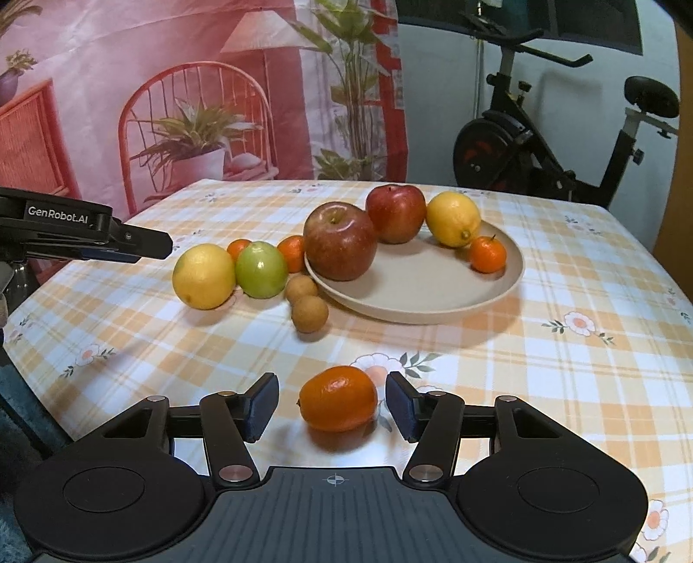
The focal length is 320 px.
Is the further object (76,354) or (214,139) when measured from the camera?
(214,139)

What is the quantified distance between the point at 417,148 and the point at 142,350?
1.547 meters

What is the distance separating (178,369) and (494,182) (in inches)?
54.59

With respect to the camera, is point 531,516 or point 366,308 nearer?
point 531,516

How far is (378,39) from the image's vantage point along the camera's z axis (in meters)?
0.766

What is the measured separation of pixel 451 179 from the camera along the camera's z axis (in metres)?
1.547

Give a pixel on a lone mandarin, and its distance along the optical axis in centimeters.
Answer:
[338,398], 13.4 centimeters

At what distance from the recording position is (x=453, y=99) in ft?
4.243

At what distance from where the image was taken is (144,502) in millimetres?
43

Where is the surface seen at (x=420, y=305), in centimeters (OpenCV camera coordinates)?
(6.8, 0.1, 24.5)

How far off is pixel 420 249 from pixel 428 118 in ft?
4.549

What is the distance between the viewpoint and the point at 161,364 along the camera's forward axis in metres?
0.226

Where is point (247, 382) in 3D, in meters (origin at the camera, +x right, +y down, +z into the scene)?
(-0.057, 0.052, 0.206)

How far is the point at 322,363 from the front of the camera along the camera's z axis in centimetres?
21.5

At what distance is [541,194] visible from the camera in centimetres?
102.2

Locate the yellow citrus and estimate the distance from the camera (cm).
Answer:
(203, 276), 24.7 cm

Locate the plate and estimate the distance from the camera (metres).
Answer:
(433, 298), 0.252 metres

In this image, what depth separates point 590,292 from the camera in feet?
0.773

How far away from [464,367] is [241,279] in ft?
0.614

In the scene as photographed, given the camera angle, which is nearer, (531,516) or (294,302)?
(531,516)
